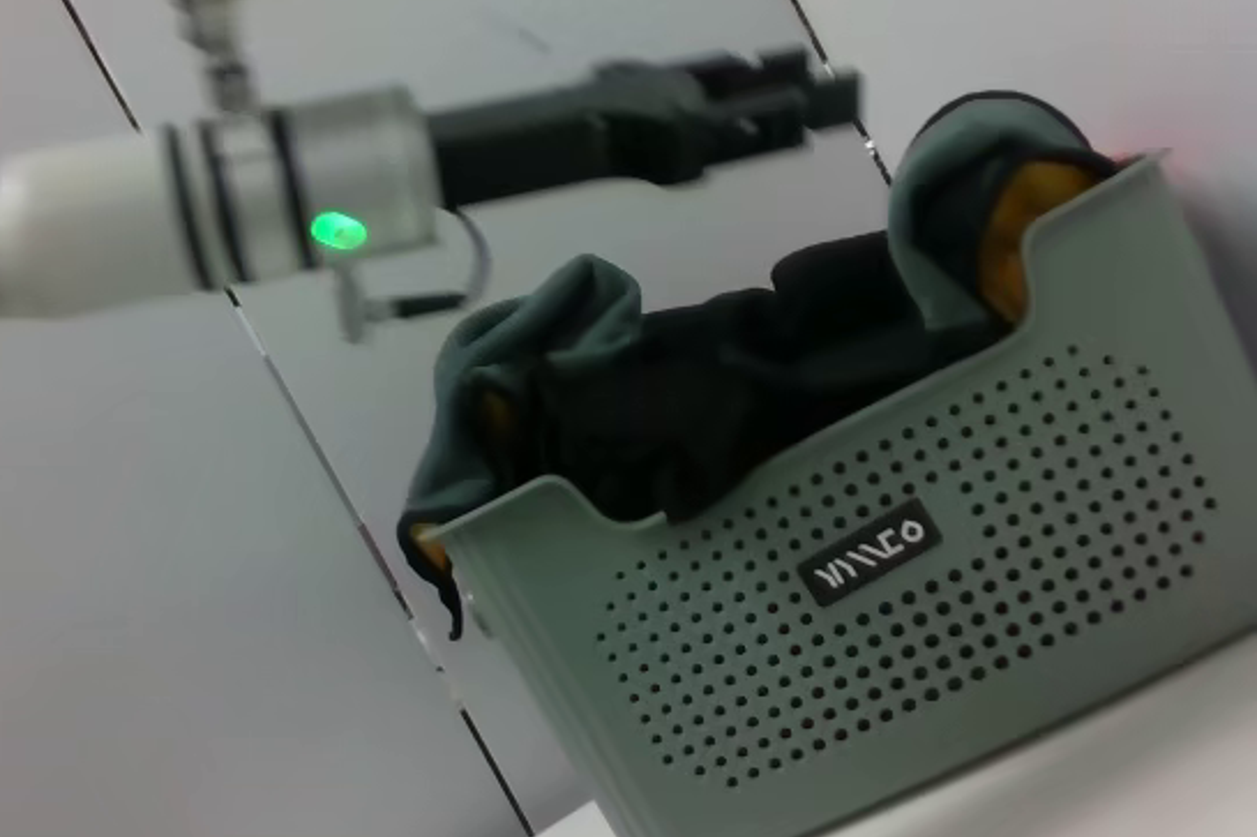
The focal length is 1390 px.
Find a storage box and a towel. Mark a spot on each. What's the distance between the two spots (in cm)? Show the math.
Storage box: at (889, 616), depth ≈ 57.7 cm
Towel: at (704, 372), depth ≈ 58.2 cm
Offset across the image ≈ 12.6 cm
Depth offset = 58.2 - 57.7 = 0.5 cm
Distance = √(offset across the image² + depth offset²) = √(12.6² + 0.5²) = 12.6 cm
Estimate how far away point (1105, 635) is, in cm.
57.1
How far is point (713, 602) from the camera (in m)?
0.587
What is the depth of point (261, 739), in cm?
80.7
